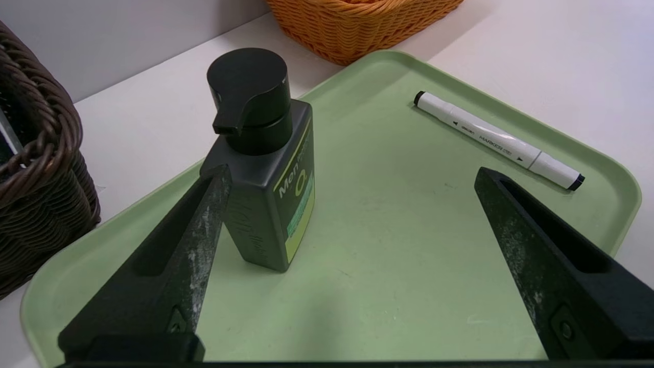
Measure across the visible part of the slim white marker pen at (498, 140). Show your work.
True size: about 15.1 cm
Edges: (415, 97), (581, 184)
Apparent size = sqrt((581 - 415)^2 + (184 - 97)^2) = 187 px
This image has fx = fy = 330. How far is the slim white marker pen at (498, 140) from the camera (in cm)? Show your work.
Distance = focal length * true size / apparent size = 330 * 15.1 / 187 = 26.6 cm
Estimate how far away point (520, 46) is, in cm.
38.4
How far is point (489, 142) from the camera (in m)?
0.281
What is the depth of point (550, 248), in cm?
8.1
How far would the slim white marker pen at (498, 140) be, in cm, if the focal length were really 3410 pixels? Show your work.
Distance = focal length * true size / apparent size = 3410 * 15.1 / 187 = 275.4 cm
